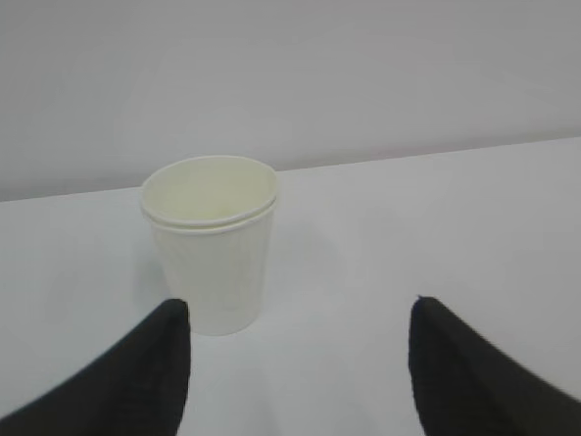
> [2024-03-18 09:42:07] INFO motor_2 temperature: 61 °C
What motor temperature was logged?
61 °C
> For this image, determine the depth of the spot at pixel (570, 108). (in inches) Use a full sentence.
The camera is separated from the spot at pixel (570, 108) by 21.3 in.
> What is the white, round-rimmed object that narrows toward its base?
It is a cup.
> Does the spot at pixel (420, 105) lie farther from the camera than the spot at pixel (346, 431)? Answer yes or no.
Yes
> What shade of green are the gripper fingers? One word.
Black
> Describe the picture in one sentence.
A white cup stands upright on a plain pale surface, with two dark gripper fingers reaching in from the bottom of the view.
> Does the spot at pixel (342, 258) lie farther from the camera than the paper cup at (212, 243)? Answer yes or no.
Yes
